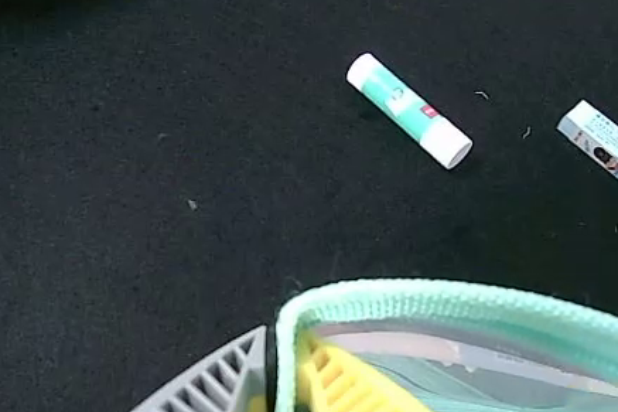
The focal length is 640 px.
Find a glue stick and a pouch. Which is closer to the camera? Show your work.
Glue stick: pixel (407, 111), depth: about 29.7 cm
Pouch: pixel (511, 316), depth: about 13.7 cm
Compare the depths: 13.7 < 29.7
Closer to the camera: pouch
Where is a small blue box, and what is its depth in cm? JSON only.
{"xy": [613, 147], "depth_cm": 29.3}
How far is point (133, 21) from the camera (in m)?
0.31
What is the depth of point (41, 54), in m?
0.31
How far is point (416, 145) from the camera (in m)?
0.30
